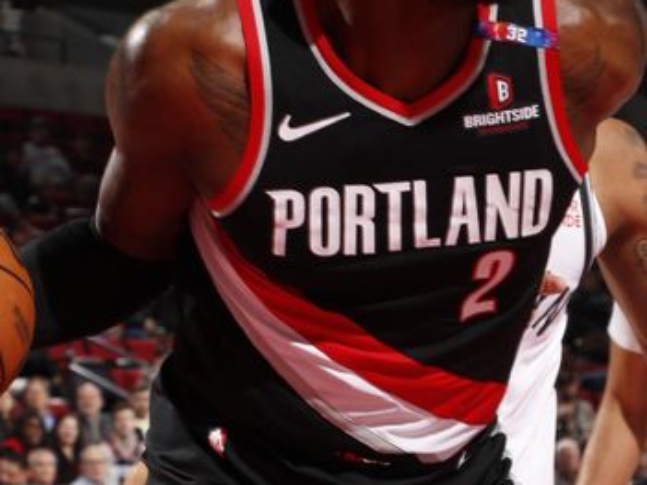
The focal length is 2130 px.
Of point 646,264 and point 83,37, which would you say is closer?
point 646,264

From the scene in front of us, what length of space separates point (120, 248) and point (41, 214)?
1561cm

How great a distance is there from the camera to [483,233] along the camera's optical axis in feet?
9.92

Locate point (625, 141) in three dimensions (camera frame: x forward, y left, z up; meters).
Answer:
(4.04, -0.57, 0.19)

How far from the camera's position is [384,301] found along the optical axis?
304 centimetres

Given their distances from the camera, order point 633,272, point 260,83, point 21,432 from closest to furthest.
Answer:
point 260,83
point 633,272
point 21,432

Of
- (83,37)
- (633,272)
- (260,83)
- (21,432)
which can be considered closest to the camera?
(260,83)

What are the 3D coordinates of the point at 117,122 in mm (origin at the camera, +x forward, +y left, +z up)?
(2987, 291, 169)

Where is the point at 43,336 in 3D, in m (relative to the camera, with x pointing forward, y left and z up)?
(3.28, 0.43, -0.15)

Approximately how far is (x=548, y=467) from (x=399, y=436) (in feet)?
3.68

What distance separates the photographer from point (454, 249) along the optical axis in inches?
119

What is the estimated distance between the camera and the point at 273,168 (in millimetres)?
2937

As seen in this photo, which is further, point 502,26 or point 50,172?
point 50,172

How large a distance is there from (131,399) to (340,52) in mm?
11113

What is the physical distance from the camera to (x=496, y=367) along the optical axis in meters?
3.19

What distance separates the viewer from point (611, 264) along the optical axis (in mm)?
3639

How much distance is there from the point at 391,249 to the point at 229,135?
0.92ft

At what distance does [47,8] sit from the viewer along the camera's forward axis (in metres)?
24.0

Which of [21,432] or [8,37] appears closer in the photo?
[21,432]

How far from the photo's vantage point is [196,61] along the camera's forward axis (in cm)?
292

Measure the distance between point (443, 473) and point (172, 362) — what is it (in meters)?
0.45

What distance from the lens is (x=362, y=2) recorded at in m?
3.01

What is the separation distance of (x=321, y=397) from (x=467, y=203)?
0.35 m
